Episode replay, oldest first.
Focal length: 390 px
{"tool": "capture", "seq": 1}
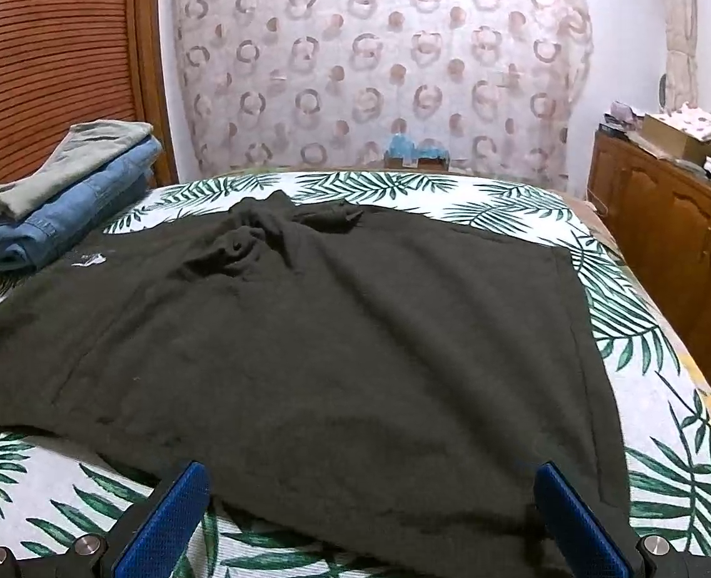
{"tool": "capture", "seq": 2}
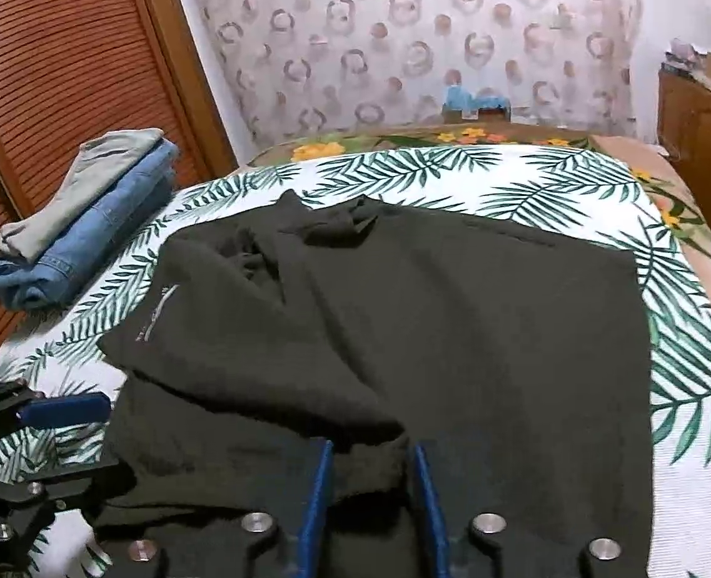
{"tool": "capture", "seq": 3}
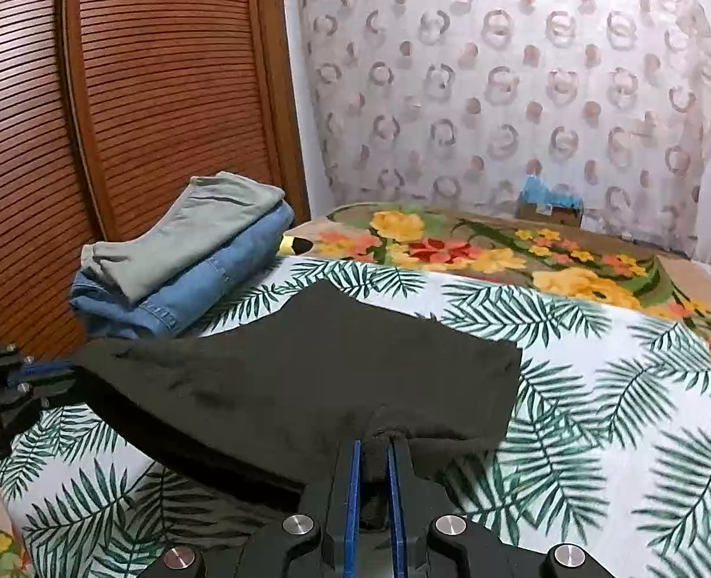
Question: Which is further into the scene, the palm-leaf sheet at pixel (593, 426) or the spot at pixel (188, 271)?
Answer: The spot at pixel (188, 271)

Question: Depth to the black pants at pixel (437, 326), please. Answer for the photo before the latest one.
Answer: ~0.5 feet

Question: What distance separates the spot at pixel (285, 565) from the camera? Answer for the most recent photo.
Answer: ~0.2 feet

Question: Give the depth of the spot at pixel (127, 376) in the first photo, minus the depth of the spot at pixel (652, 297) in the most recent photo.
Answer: -2.1 feet

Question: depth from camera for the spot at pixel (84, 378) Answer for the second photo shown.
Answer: ~0.7 feet

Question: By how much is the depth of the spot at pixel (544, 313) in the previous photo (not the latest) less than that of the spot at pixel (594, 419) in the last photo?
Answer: 0.2 feet

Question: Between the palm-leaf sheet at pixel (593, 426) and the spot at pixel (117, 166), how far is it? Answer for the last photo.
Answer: ~3.3 feet

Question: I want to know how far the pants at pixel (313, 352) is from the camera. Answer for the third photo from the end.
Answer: ~0.7 feet

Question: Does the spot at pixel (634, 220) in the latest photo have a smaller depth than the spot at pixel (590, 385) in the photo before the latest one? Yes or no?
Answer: No

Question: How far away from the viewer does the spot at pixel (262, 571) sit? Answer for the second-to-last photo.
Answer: ~0.2 feet

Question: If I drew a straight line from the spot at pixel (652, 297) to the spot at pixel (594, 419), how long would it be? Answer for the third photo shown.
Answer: ~3.0 feet

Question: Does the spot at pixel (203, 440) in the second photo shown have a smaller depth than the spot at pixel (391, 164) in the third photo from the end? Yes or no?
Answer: Yes

